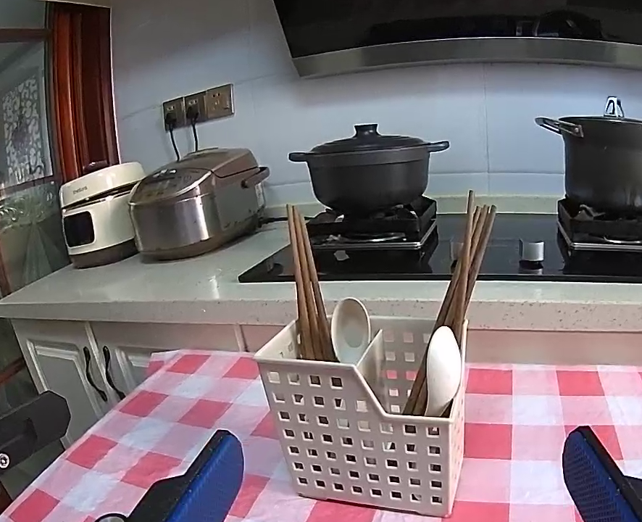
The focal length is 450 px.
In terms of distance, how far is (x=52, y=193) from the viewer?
141.7 centimetres

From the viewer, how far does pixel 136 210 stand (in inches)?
36.39

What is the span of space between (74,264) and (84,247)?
0.293 ft

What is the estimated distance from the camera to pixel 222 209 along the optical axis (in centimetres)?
95.5

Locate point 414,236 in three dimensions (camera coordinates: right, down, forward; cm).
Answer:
(15.6, -4.2, 74.5)

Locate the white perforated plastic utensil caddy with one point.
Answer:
[361,431]

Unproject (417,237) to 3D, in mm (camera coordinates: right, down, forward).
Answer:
(160, -41, 743)

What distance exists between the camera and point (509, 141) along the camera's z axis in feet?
3.189

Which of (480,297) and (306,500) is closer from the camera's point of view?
(306,500)

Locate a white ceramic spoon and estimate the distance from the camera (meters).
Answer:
(348, 325), 0.353 meters

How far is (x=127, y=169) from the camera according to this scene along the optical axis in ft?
3.590

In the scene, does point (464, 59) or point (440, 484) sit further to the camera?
point (464, 59)

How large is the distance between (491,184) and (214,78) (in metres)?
0.817

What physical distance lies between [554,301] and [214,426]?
429 mm

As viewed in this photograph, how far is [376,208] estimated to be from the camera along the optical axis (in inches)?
30.63

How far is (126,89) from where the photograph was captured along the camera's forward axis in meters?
1.322

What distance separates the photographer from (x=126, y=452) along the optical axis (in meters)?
0.461

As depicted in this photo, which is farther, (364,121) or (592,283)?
(364,121)

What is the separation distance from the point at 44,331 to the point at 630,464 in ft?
3.649

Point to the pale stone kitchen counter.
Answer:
(481, 301)
